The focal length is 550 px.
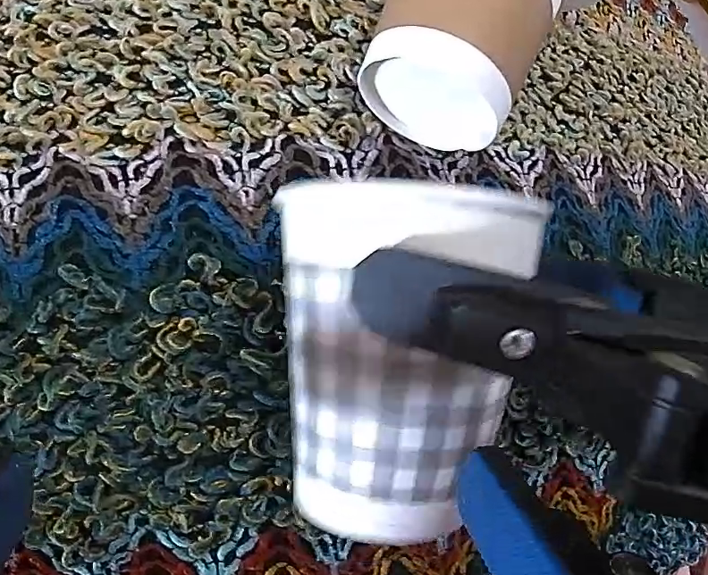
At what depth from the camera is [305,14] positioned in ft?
0.698

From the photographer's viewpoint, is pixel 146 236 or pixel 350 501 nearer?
pixel 350 501

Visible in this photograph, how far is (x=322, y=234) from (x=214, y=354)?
0.244ft

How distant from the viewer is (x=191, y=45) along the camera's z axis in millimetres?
189

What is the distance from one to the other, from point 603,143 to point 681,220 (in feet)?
0.236

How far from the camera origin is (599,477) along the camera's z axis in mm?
226

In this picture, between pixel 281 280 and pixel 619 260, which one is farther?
pixel 619 260

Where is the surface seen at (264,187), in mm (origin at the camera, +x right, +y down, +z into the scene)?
(-31, -36, 191)

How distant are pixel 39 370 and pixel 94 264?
39 mm

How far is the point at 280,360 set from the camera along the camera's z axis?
0.590ft

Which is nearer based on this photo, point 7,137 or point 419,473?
point 419,473

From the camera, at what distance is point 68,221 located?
16.4 centimetres

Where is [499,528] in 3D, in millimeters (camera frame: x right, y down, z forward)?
(30, 46, 97)

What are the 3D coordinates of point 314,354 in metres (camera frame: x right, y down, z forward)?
(-0.009, 0.016, 0.129)

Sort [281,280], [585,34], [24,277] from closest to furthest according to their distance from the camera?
[24,277] → [281,280] → [585,34]

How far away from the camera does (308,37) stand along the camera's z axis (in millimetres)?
212

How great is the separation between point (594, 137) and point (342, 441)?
0.711ft

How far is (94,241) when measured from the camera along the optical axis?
166 millimetres

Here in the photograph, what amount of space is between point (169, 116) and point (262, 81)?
0.039 metres

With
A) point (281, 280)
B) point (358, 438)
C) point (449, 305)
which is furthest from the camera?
point (281, 280)

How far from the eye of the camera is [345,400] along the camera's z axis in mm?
130

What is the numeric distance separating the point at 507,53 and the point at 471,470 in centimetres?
13.7

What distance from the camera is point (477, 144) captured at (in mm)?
195
